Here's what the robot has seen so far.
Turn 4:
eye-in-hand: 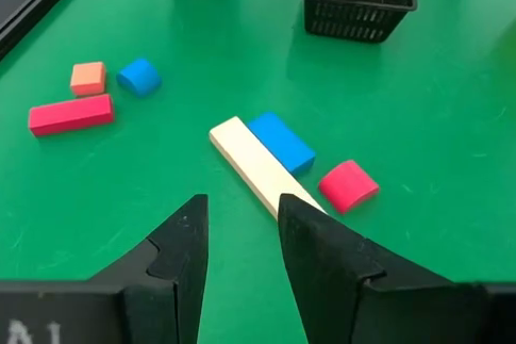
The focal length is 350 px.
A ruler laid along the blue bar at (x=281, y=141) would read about 6.1 cm.
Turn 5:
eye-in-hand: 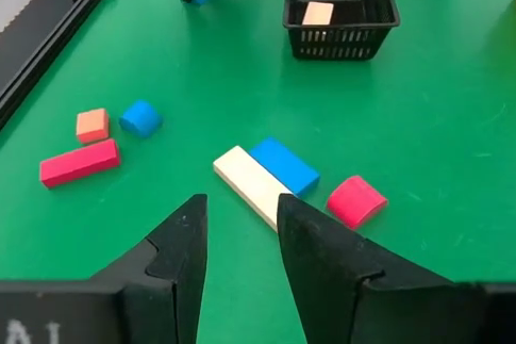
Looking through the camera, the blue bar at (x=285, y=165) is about 29.7 cm away.
